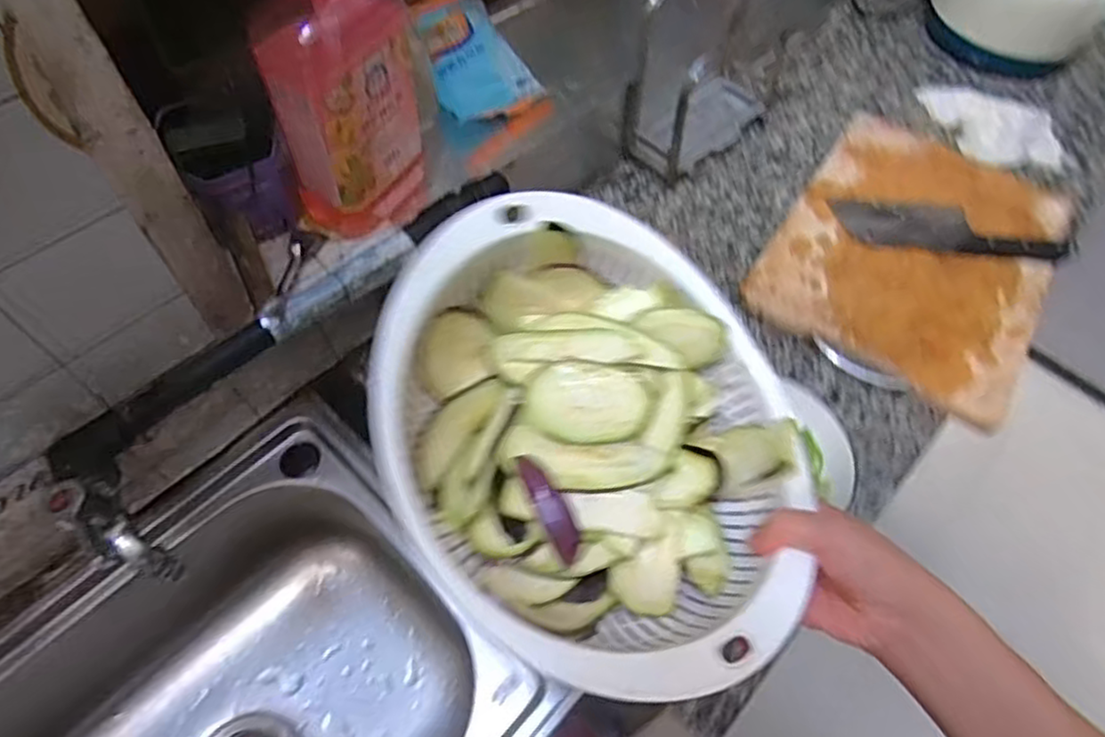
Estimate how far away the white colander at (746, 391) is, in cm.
39.6
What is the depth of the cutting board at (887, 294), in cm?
81.6
